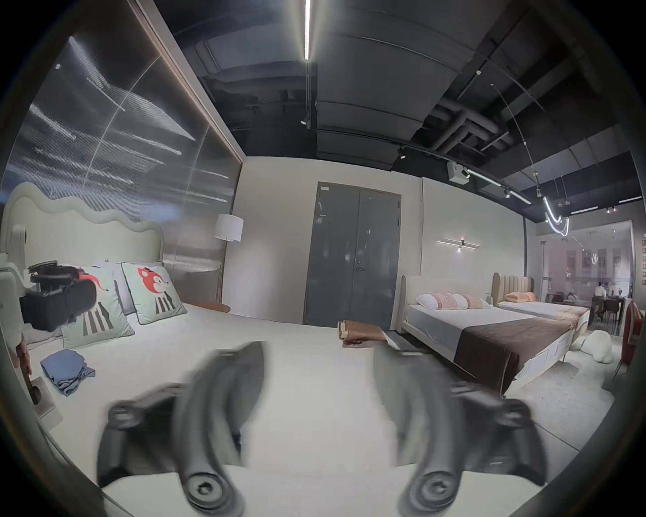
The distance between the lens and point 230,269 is 2.87 meters.
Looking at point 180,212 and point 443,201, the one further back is point 443,201.
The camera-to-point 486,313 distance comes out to 2.01 meters.
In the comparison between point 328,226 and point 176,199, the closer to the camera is point 176,199.
